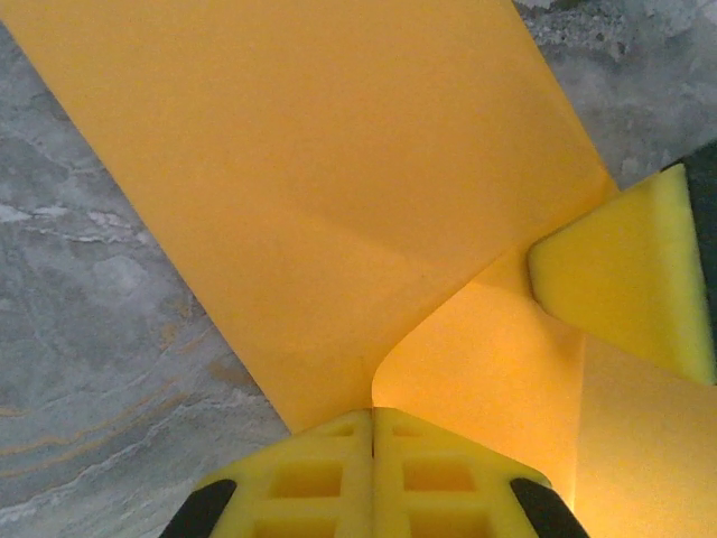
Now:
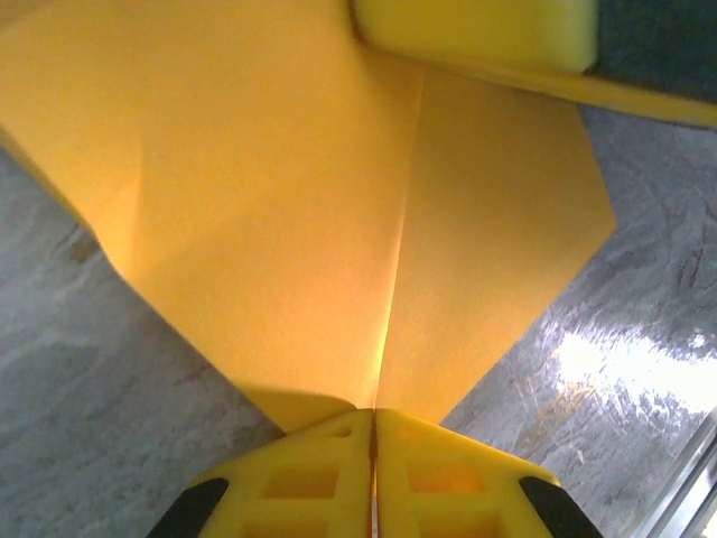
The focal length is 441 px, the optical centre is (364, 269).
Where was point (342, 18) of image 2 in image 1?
[548, 343]
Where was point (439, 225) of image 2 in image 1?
[631, 483]
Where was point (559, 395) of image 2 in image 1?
out of view
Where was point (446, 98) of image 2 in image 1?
[629, 380]
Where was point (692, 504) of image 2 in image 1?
out of view
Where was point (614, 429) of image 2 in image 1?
out of view
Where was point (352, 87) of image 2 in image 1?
[555, 388]
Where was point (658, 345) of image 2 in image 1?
out of view
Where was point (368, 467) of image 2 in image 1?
on the gripper
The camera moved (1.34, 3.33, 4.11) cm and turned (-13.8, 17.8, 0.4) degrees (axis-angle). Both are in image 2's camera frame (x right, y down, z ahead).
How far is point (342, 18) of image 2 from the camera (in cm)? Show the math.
In image 1: (548, 343)
Lens distortion: small
Without the rotation = (548, 343) rotated by (13.8, -17.8, -0.4) degrees = (400, 233)
Parallax in y = 233 - 18 = 215 px
Pixels from centre = 233 - 269 = -36 px
Depth = (focal length * move down - pixels from centre * move ahead) / parallax = (441 * 3.33 - (-36) * 4.11) / 215 = (1468.53 - (-147.96)) / 215 = 1616.49 / 215 = 7.5 cm
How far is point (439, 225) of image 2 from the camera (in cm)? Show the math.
In image 1: (631, 483)
Lens distortion: small
Without the rotation = (631, 483) rotated by (13.8, -17.8, -0.4) degrees = (457, 345)
Parallax in y = 345 - 225 = 120 px
Pixels from centre = 345 - 269 = 76 px
Depth = (focal length * move down - pixels from centre * move ahead) / parallax = (441 * 3.33 - 76 * 4.11) / 120 = (1468.53 - 312.36) / 120 = 1156.17 / 120 = 9.6 cm
